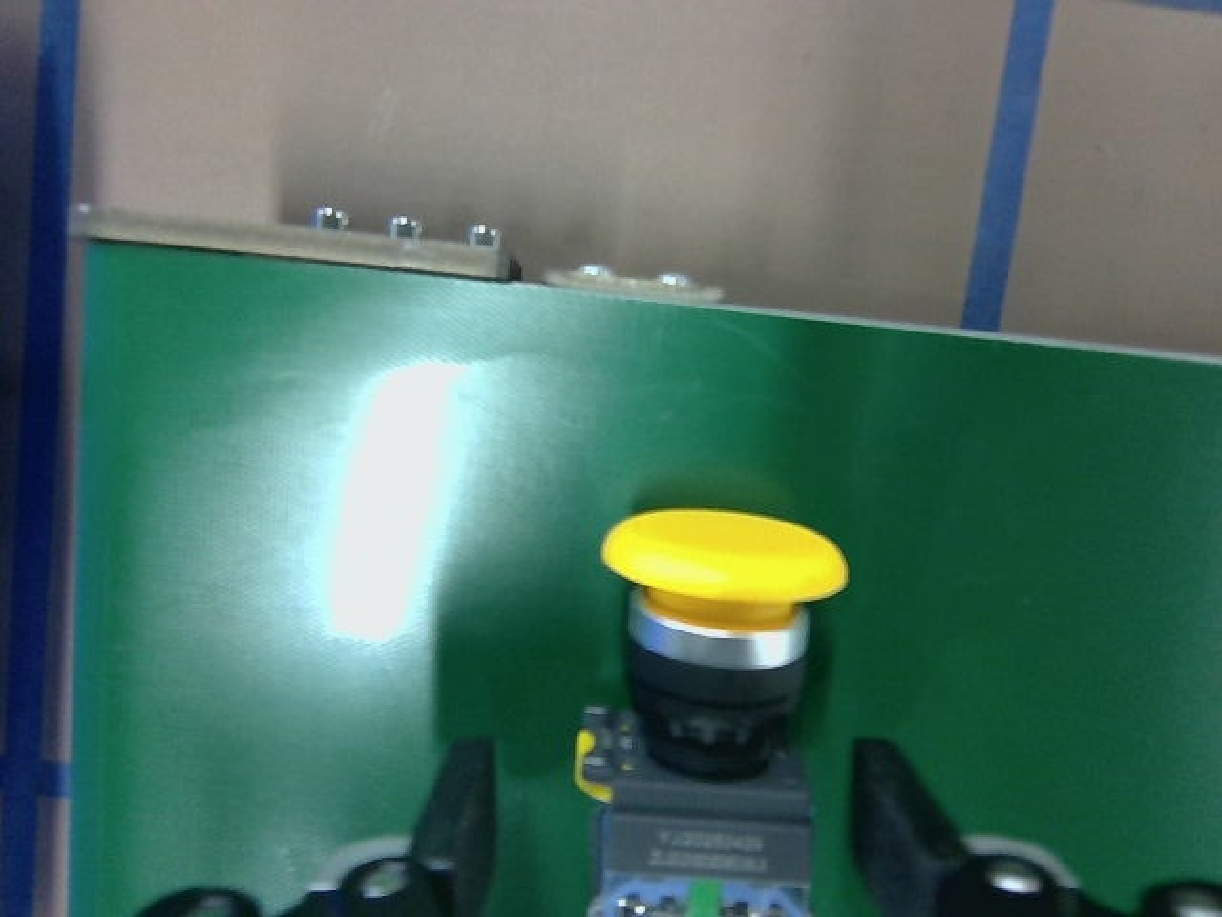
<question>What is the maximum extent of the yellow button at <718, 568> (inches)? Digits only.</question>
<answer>1.7</answer>
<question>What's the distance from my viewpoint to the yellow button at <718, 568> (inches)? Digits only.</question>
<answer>5.8</answer>
